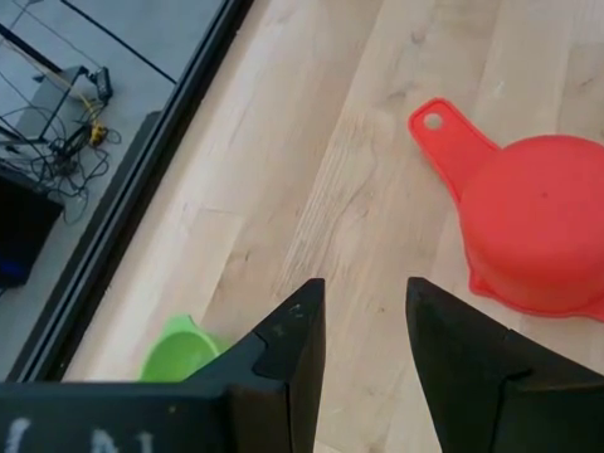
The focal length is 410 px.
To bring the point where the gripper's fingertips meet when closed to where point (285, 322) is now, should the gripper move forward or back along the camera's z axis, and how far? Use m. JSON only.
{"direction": "back", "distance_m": 0.031}

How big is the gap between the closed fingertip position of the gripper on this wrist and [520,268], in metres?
0.081

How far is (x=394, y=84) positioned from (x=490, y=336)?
9.57 inches

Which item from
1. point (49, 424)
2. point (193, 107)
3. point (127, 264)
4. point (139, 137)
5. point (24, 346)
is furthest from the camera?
point (139, 137)

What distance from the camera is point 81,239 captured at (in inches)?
77.56

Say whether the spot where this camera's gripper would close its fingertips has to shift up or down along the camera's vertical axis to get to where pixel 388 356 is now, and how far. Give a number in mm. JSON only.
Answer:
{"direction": "down", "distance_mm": 45}

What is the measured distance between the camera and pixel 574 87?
0.213 meters

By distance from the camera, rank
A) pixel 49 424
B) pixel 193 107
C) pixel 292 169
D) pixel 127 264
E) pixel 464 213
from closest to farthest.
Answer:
pixel 49 424 < pixel 464 213 < pixel 292 169 < pixel 127 264 < pixel 193 107

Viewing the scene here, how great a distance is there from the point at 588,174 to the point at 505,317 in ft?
0.239

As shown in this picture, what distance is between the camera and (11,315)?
2.004m

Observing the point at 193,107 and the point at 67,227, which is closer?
the point at 193,107

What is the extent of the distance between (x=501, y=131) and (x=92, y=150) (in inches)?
96.61

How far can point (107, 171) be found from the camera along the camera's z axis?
212.5cm

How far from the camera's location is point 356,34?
323mm

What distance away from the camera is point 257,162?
0.314m

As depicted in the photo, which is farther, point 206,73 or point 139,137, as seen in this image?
point 139,137

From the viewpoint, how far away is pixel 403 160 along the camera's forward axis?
0.817 ft

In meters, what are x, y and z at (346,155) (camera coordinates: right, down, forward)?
(0.030, -0.048, 0.274)

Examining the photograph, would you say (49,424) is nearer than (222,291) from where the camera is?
Yes

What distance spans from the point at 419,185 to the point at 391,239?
0.120 ft

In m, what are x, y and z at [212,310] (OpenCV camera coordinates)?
(-0.059, 0.055, 0.274)

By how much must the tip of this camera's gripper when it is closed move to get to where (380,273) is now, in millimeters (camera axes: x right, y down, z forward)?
(26, 6, 115)

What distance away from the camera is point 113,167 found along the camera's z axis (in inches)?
82.78

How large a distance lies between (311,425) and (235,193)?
24.5 centimetres

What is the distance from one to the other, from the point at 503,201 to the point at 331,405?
0.130 metres

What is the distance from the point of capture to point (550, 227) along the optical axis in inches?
5.82

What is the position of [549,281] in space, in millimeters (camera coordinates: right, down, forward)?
(95, 21, 150)
